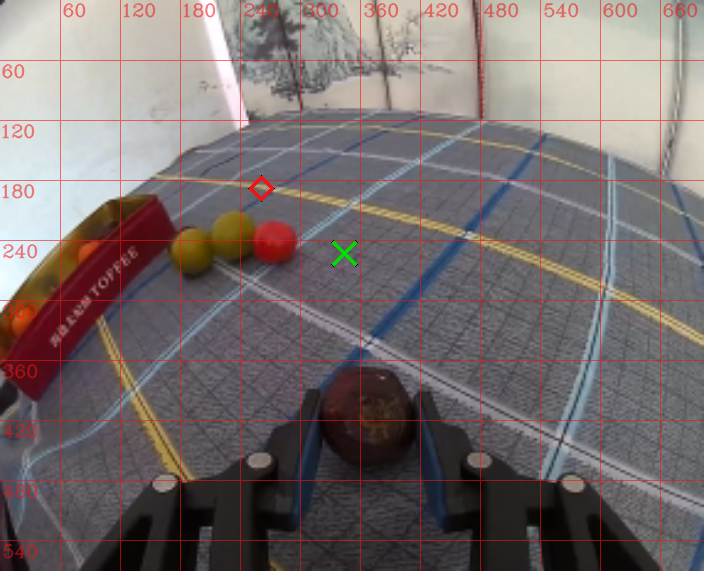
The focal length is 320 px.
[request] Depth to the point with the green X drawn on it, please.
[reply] 0.220 metres
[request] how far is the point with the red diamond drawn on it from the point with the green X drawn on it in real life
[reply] 0.177 metres
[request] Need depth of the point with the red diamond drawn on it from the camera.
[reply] 0.341 metres
